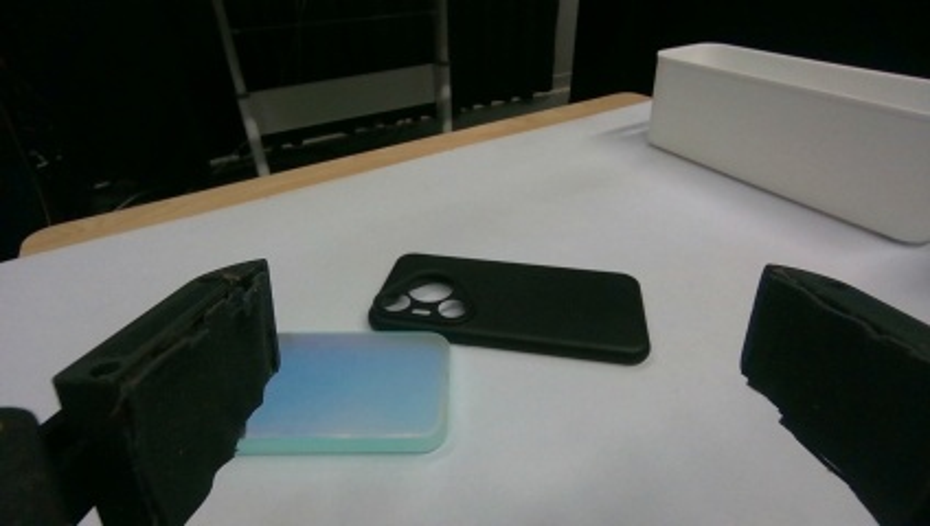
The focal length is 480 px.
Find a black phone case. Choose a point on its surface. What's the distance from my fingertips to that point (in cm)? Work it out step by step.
Where the fingertips would meet: pixel (505, 295), depth: about 11.4 cm
Black phone case: pixel (556, 312), depth: about 28.4 cm
Forward = object depth - fingertip depth = 28.4 - 11.4 = 17.0 cm
Right of the fingertips: about 4.5 cm
Down from the fingertips: about 2.2 cm
Straight-line distance = sqrt(forward^2 + right^2 + down^2) = sqrt(17.0^2 + 4.5^2 + 2.2^2) = 17.7 cm
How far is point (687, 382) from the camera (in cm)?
25.3
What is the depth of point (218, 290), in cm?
7.5
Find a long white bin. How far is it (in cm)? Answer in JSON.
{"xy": [808, 126], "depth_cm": 38.0}
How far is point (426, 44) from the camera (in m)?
2.003
